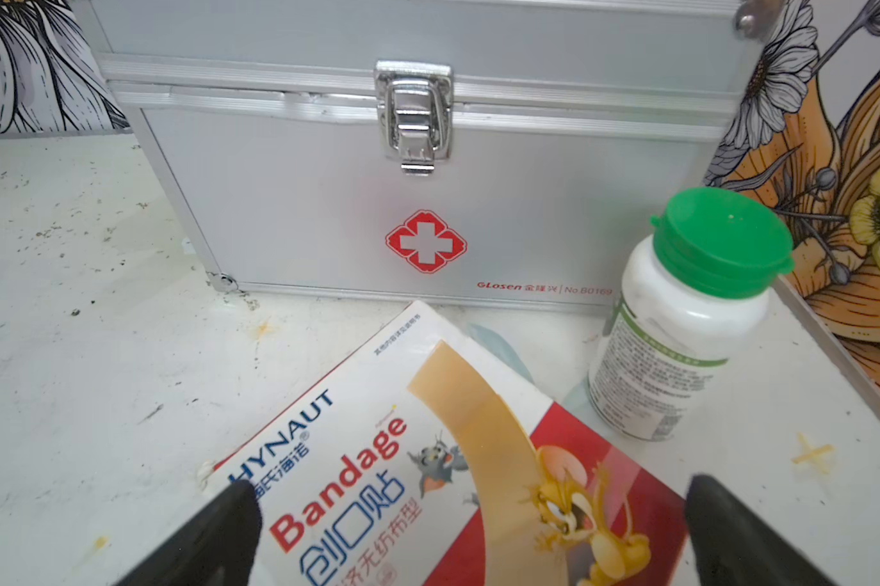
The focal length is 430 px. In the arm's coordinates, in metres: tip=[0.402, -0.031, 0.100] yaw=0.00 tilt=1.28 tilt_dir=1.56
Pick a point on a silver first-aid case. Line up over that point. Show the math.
Silver first-aid case: at (420, 116)
Spot straight below the gripper: (469, 563)
Offset right in the image ≈ -0.022 m
Offset up in the image ≈ 0.121 m
Image right, in the arm's axes = (cos(yaw), sin(yaw)) = (cos(0.00), sin(0.00)) = (1.000, 0.000)
Image up, in the arm's axes = (-sin(yaw), cos(yaw)) = (0.000, 1.000)
Move = offset right * image right + offset up * image up = -0.022 * (1.000, 0.000) + 0.121 * (0.000, 1.000) = (-0.022, 0.121) m
Target = tip + move = (0.402, -0.031) + (-0.022, 0.121) = (0.380, 0.090) m
Distance to move = sqrt((-0.022)^2 + 0.121^2) = 0.123 m
Already lined up (within 0.02 m)? 0.123 >= 0.02, so no
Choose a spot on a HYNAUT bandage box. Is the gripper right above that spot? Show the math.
HYNAUT bandage box: at (433, 480)
Spot straight below the gripper: (469, 563)
Offset right in the image ≈ -0.013 m
Offset up in the image ≈ 0.022 m
Image right, in the arm's axes = (cos(yaw), sin(yaw)) = (cos(0.00), sin(0.00)) = (1.000, 0.000)
Image up, in the arm's axes = (-sin(yaw), cos(yaw)) = (0.000, 1.000)
Move = offset right * image right + offset up * image up = -0.013 * (1.000, 0.000) + 0.022 * (0.000, 1.000) = (-0.013, 0.022) m
Target = tip + move = (0.402, -0.031) + (-0.013, 0.022) = (0.389, -0.009) m
Distance to move = sqrt((-0.013)^2 + 0.022^2) = 0.026 m
Lined up (within 0.02 m)? 0.026 >= 0.02, so no
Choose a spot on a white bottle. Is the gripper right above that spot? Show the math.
White bottle: at (678, 329)
Spot straight below the gripper: (469, 563)
Offset right in the image ≈ 0.072 m
Offset up in the image ≈ 0.058 m
Image right, in the arm's axes = (cos(yaw), sin(yaw)) = (cos(0.00), sin(0.00)) = (1.000, 0.000)
Image up, in the arm's axes = (-sin(yaw), cos(yaw)) = (0.000, 1.000)
Move = offset right * image right + offset up * image up = 0.072 * (1.000, 0.000) + 0.058 * (0.000, 1.000) = (0.072, 0.058) m
Target = tip + move = (0.402, -0.031) + (0.072, 0.058) = (0.474, 0.027) m
Distance to move = sqrt(0.072^2 + 0.058^2) = 0.092 m
Lined up (within 0.02 m)? 0.092 >= 0.02, so no
